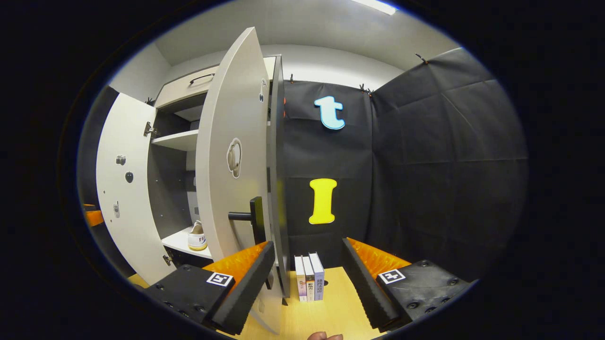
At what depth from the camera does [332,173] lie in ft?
3.05

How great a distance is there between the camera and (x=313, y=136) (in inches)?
35.58

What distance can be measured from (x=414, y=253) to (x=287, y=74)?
156.9cm

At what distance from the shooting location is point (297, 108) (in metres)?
0.88

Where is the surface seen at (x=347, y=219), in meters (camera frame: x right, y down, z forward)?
(0.298, 0.351, 0.953)

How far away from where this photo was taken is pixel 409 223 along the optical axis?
0.63 meters

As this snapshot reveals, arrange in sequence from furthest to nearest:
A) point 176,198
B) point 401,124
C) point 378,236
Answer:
1. point 378,236
2. point 401,124
3. point 176,198

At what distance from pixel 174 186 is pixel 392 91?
52.68 inches

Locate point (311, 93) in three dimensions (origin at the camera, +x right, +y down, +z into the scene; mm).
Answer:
(59, -623, 908)

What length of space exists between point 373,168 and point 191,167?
1.10m

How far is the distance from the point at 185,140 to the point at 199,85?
0.23 meters

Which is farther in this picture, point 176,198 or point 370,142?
point 370,142

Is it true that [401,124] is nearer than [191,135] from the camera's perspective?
No

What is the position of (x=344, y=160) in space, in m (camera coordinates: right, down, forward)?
(0.264, -0.097, 0.939)

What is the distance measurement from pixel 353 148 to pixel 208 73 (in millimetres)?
927

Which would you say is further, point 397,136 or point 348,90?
point 348,90

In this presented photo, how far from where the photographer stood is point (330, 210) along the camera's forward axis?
0.93 metres

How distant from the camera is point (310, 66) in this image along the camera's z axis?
96.4cm

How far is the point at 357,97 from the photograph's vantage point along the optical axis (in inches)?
37.93

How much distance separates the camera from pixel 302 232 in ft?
2.97

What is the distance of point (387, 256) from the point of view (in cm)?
8.6

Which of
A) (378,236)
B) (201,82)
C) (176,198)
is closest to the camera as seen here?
(201,82)

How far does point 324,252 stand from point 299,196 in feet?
1.67
